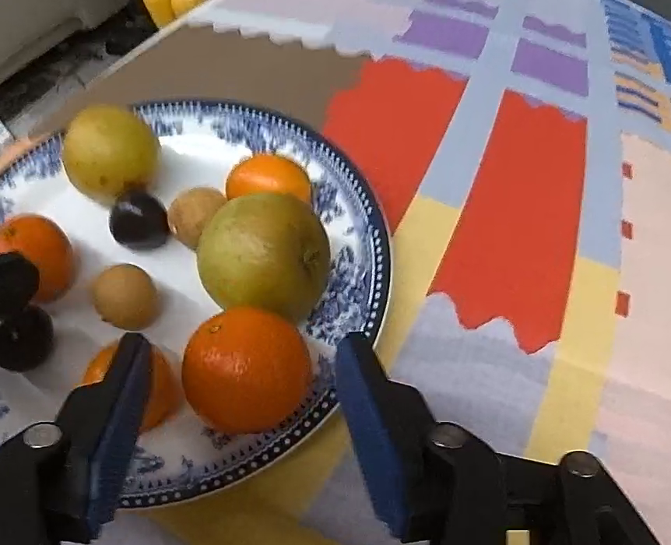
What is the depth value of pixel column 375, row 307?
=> I'd say 175 mm.
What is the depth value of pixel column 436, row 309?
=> I'd say 192 mm.
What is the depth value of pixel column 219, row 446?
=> I'd say 144 mm.
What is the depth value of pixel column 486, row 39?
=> I'd say 331 mm.
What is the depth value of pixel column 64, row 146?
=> I'd say 191 mm.
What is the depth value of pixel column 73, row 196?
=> I'd say 219 mm.
